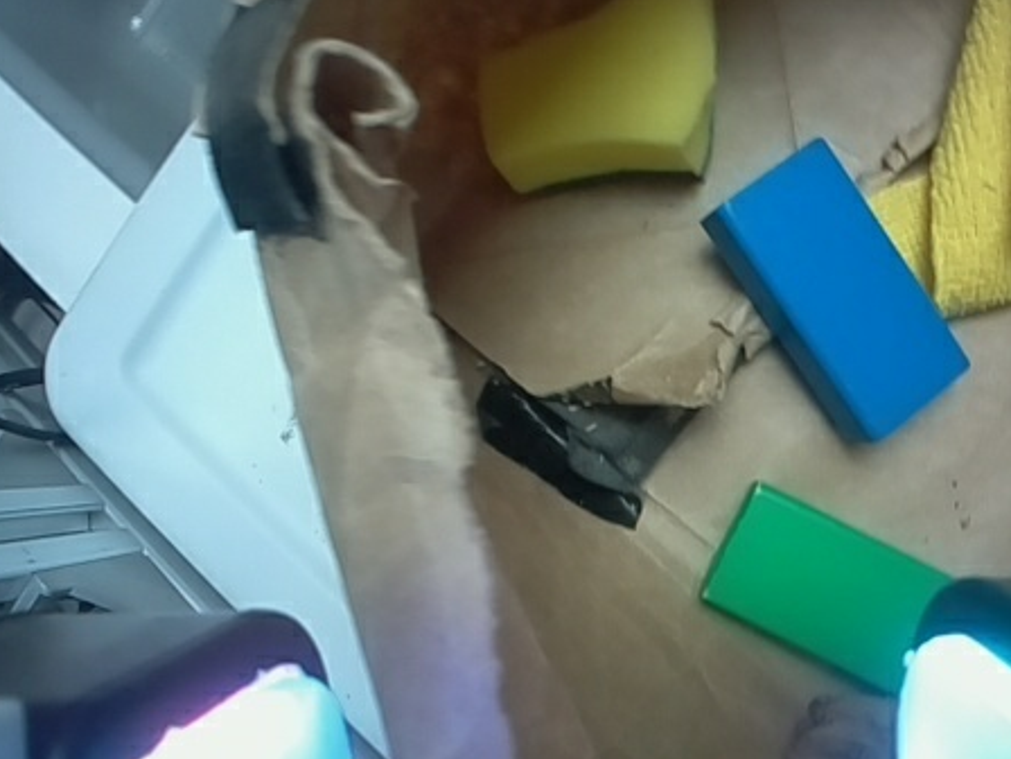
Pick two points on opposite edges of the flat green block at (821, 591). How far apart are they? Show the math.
Actual span: about 3.0 cm
Edges: (792, 650), (854, 527)
Span in pixels = sqrt((854 - 792)^2 + (650 - 527)^2) = 138 px
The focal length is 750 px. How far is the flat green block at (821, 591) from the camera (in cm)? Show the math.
Depth = focal length * actual span / span in pixels = 750 * 3.0 / 138 = 16.3 cm
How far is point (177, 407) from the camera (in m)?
0.209
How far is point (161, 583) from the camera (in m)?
0.203
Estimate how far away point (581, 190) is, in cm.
18.8
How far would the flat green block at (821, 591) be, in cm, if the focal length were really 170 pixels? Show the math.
Depth = focal length * actual span / span in pixels = 170 * 3.0 / 138 = 3.7 cm
